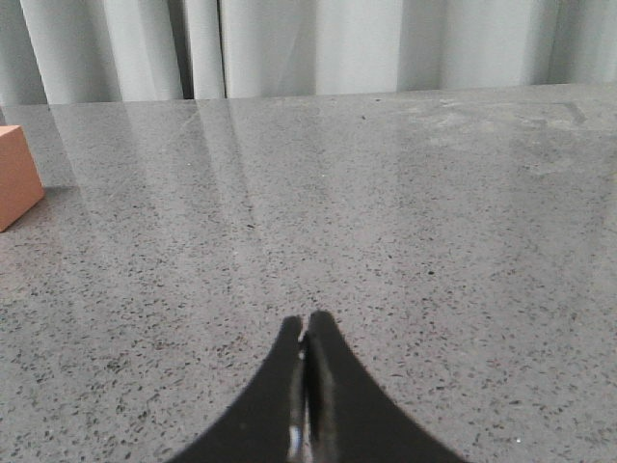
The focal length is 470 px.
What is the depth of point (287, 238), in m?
0.308
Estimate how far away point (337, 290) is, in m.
0.256
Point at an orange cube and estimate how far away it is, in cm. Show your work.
Position in the image: (22, 192)
Edges: (22, 128), (22, 214)
Size in pixels = 214 - 128 = 86 px
True size ≈ 6.5 cm
Distance from the camera = focal length * true size / size in pixels = 470 * 6.5 / 86 = 35.5 cm
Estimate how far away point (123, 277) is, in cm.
28.0
